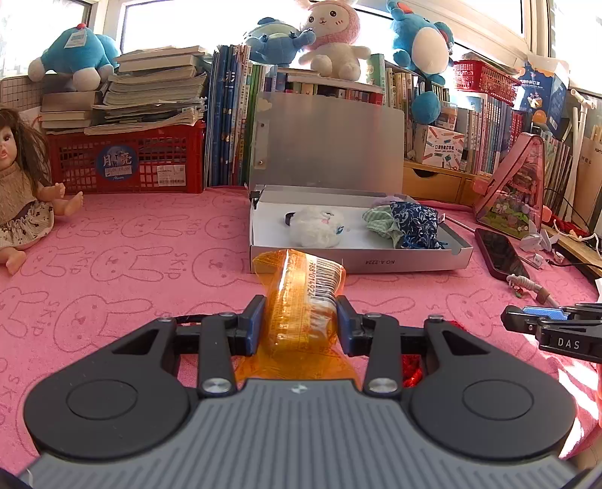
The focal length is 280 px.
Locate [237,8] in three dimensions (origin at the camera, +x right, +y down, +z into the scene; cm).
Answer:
(-17.1, -61.6, 56.3)

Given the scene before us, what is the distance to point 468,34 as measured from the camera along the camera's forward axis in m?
0.601

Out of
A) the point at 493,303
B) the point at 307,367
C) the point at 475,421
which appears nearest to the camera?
the point at 475,421

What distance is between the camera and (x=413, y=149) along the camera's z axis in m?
0.643

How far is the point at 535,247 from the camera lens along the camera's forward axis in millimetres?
439

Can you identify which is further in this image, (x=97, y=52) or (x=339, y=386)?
(x=97, y=52)

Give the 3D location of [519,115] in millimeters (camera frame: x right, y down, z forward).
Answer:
(658, -363, 594)

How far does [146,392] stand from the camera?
0.051 metres

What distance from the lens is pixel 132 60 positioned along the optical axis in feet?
1.268

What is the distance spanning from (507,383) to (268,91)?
0.579 metres

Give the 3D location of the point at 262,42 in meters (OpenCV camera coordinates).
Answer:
(-0.080, -0.409, 0.488)

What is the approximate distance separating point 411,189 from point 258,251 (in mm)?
461

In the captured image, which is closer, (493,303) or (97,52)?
(493,303)

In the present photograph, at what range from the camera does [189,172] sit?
511 millimetres

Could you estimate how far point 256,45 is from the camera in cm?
48.5

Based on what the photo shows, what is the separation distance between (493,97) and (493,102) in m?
0.017

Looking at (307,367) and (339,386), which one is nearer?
(339,386)

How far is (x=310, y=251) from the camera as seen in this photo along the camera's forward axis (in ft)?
1.002

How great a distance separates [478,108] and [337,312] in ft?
2.412

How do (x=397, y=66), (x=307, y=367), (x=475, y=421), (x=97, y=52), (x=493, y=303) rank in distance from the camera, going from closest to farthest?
(x=475, y=421) < (x=307, y=367) < (x=493, y=303) < (x=97, y=52) < (x=397, y=66)

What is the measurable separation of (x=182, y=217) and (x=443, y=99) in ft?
2.197

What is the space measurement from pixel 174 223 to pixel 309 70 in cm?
40.3

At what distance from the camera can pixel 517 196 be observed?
0.500 m
